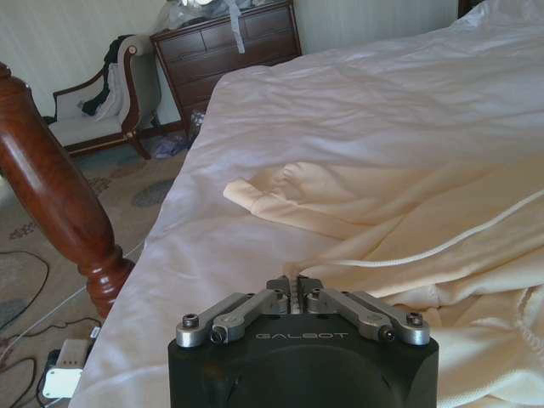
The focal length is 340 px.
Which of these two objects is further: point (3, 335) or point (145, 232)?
point (145, 232)

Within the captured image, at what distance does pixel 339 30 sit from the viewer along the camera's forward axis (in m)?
3.154

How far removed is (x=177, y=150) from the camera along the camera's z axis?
2773 mm

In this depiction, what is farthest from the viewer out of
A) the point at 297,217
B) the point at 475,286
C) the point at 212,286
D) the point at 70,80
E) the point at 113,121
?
the point at 70,80

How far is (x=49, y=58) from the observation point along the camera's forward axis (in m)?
3.079

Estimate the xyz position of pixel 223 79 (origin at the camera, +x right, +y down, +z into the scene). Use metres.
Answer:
(-0.213, -0.541, 1.400)

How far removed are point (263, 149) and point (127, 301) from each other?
0.351 metres

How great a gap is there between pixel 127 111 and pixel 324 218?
8.921 ft

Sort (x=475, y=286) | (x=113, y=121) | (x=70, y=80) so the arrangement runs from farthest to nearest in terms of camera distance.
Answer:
(x=70, y=80)
(x=113, y=121)
(x=475, y=286)

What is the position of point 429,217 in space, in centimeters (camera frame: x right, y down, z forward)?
(13.8, 0.8, 29.7)

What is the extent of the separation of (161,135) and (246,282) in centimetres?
340.0

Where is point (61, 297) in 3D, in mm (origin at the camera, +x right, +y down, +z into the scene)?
(-920, 384, 1438)

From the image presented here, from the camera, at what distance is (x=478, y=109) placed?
0.558 metres

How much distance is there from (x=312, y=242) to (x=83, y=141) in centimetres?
298.2

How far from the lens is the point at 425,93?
68.4 centimetres

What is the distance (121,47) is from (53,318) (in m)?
1.999

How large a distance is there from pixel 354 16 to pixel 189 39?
5.103 ft

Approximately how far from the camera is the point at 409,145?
1.588ft

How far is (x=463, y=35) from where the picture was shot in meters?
1.153

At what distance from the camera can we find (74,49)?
120.50 inches

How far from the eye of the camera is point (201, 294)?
11.98 inches

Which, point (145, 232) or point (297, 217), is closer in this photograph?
point (297, 217)

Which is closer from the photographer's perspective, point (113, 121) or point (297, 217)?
point (297, 217)
